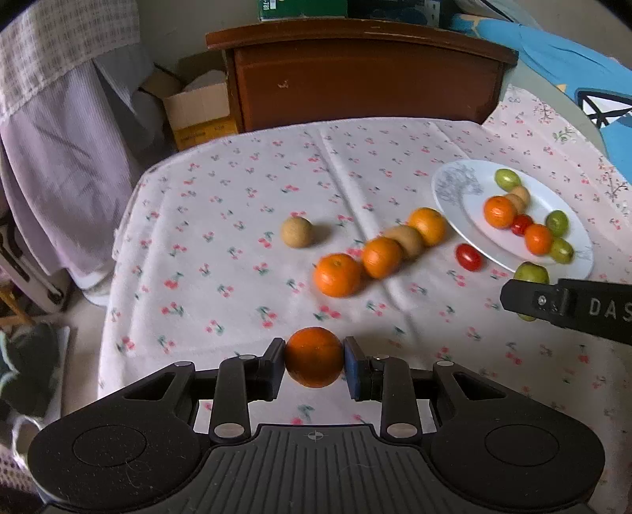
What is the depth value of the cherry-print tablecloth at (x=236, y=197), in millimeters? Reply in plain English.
In this image, the depth of the cherry-print tablecloth at (x=236, y=197) is roughly 298 mm.
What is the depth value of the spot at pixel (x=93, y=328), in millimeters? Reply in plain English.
In this image, the depth of the spot at pixel (x=93, y=328) is roughly 566 mm.
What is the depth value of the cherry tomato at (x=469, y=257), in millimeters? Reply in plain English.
In this image, the depth of the cherry tomato at (x=469, y=257) is roughly 219 mm.
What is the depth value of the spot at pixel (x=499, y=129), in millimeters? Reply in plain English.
In this image, the depth of the spot at pixel (x=499, y=129) is roughly 401 mm.
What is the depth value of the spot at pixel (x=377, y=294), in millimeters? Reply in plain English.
In this image, the depth of the spot at pixel (x=377, y=294) is roughly 215 mm.
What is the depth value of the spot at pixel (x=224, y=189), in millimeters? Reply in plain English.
In this image, the depth of the spot at pixel (x=224, y=189) is roughly 310 mm.
